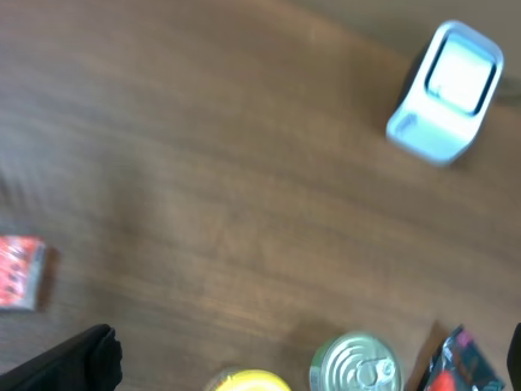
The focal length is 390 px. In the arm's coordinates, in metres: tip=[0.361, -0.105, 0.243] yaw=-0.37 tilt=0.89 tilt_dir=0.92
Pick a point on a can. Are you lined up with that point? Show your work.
Can: pixel (355, 377)
Spot straight below the gripper: (212, 359)
Gap right in the image ≈ 0.115 m
Gap up in the image ≈ -0.012 m
Image right, in the arm's axes = (cos(yaw), sin(yaw)) = (cos(-0.37), sin(-0.37)) = (0.932, -0.362)
Image up, in the arm's axes = (-sin(yaw), cos(yaw)) = (0.362, 0.932)
Move = gap right × image right + gap up × image up = 0.115 × (0.932, -0.362) + (-0.012) × (0.362, 0.932) = (0.103, -0.053) m
New position = tip + move = (0.361, -0.105) + (0.103, -0.053) = (0.464, -0.158) m
Length of the move = √(0.103² + (-0.053)²) = 0.116 m
Lined up (within 0.02 m)? 0.116 ≥ 0.02, so no
